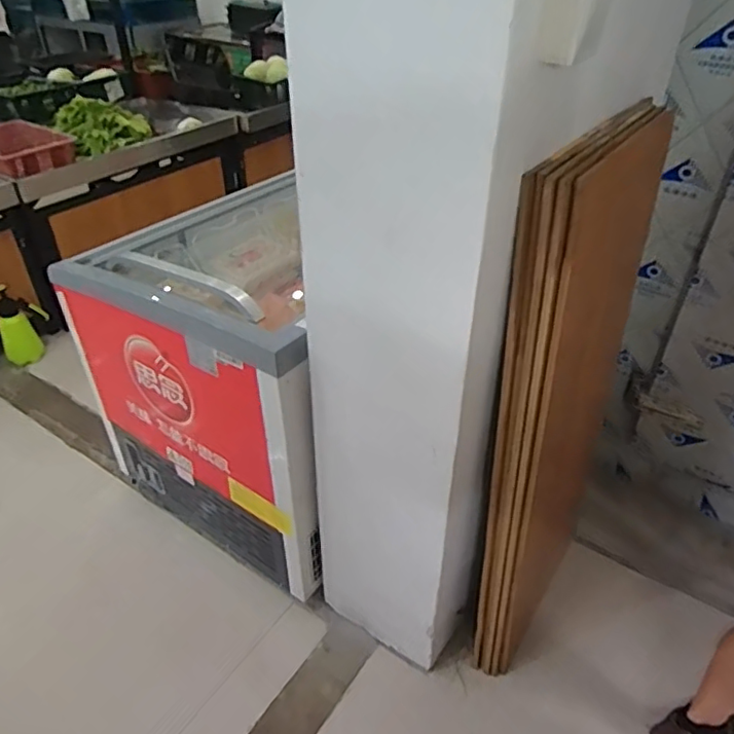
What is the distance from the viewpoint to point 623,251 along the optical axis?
3.499 ft

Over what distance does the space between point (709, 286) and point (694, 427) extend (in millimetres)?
454

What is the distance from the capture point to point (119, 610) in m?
1.672

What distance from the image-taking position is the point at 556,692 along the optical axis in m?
1.436

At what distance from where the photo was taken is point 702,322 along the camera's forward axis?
1598 mm

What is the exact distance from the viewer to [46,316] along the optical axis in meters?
2.522

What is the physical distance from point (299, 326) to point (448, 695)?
3.318 ft

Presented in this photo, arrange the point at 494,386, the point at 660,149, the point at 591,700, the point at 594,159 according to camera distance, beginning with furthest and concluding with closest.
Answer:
the point at 591,700 → the point at 660,149 → the point at 494,386 → the point at 594,159

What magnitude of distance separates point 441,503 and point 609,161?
2.244 ft

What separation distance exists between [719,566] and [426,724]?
99.9cm

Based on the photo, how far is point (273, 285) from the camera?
5.655 feet

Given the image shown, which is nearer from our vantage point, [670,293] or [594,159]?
[594,159]

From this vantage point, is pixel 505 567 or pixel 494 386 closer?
pixel 494 386

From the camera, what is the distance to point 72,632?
63.74 inches

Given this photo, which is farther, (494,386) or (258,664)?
(258,664)

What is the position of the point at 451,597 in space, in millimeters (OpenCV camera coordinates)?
(206, 560, 1422)

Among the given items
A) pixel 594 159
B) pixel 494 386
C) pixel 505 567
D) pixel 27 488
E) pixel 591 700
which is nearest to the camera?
pixel 594 159

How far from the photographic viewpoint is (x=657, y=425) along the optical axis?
72.22 inches

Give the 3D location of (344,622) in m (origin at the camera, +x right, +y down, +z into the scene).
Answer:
(-0.059, 0.682, 1.564)

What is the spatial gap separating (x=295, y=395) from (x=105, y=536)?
1107mm

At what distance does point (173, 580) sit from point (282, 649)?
0.430 meters

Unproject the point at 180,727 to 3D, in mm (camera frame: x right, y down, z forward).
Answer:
(-436, 842, 1370)

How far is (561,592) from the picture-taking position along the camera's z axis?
64.66 inches
